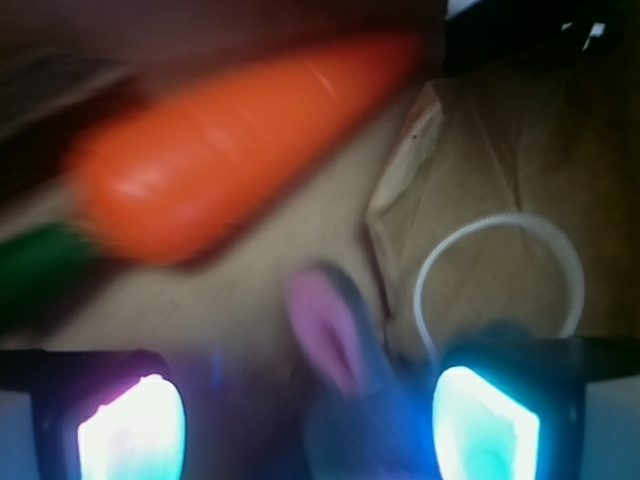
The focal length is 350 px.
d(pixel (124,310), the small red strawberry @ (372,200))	not in the image
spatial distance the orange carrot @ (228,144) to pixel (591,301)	116 mm
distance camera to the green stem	71 mm
